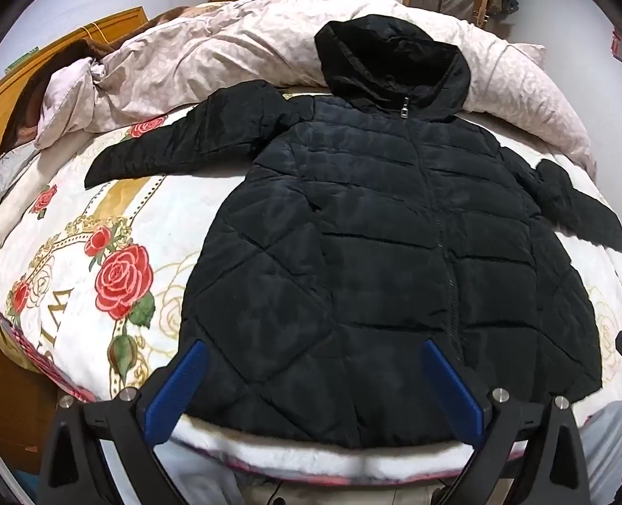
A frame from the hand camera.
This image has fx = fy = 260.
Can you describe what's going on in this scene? A black hooded puffer jacket is spread out on a bed, with its sleeves stretched to the sides. The bed has a pale floral cover, and a bunched-up light pinkish bedding item lies behind the jacket. Two dark gripper arms with blue pads reach in from the bottom of the picture.
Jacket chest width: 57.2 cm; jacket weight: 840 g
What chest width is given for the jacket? 57.2 cm
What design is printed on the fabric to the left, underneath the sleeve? It has red roses with green leaves and gold ornamental decoration on a white background.
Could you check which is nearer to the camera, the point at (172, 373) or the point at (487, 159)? the point at (172, 373)
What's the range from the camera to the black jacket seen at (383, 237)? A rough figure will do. 10 inches
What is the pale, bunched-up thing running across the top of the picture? It is a light pinkish quilt or similar piece of bedding.
